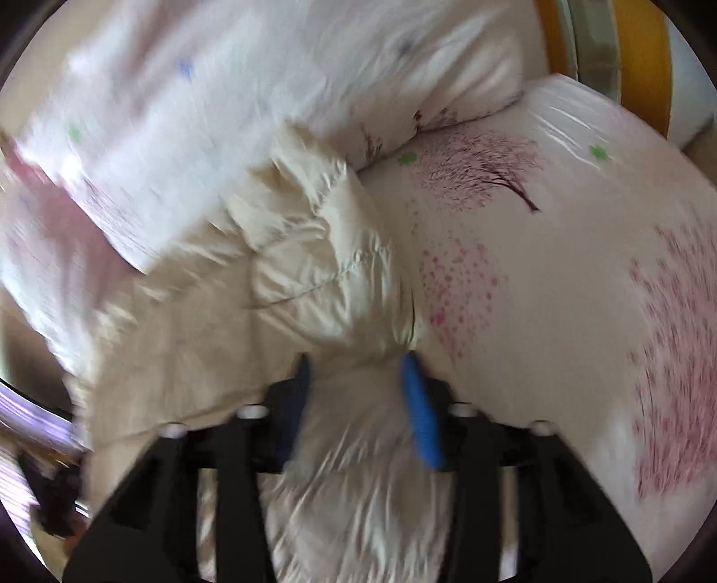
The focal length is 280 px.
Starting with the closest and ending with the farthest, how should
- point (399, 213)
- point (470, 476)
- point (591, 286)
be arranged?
point (470, 476) < point (591, 286) < point (399, 213)

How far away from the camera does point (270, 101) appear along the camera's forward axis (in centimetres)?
14.9

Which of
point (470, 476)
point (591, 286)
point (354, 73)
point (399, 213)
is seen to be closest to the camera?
point (470, 476)

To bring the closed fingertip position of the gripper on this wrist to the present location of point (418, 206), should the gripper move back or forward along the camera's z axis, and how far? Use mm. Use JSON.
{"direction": "forward", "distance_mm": 72}

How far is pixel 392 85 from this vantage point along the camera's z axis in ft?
0.536

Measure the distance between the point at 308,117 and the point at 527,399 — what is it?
0.727ft

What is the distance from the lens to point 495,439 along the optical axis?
6.4cm

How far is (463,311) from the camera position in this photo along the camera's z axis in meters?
0.146

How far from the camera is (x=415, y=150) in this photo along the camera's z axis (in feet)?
0.790

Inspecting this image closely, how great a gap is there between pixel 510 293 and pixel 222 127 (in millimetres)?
223

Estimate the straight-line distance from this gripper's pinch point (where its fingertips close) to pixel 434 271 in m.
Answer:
0.078

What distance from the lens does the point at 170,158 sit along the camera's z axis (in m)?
0.167

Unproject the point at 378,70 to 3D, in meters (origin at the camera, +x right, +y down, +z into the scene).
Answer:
(0.014, -0.160, 0.148)

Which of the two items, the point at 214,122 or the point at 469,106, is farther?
the point at 469,106

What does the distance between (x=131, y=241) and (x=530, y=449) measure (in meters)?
0.366

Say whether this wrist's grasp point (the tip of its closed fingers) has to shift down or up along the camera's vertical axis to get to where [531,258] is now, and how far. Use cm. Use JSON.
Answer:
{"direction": "up", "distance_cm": 5.7}

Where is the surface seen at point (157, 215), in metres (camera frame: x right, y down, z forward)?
(-0.195, -0.076, 0.206)

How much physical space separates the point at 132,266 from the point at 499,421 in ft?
1.441

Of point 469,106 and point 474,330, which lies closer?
point 474,330

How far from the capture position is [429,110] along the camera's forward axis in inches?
7.83

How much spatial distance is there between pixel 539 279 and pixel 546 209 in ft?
0.190

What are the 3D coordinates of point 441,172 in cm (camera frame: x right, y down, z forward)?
(7.0, -10.2, 20.9)

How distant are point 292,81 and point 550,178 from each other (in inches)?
7.86

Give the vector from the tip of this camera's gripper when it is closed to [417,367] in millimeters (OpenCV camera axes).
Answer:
(23, -7, -23)

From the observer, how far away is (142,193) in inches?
7.28

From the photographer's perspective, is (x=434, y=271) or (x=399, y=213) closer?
(x=434, y=271)

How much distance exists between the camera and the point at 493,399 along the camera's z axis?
0.378ft
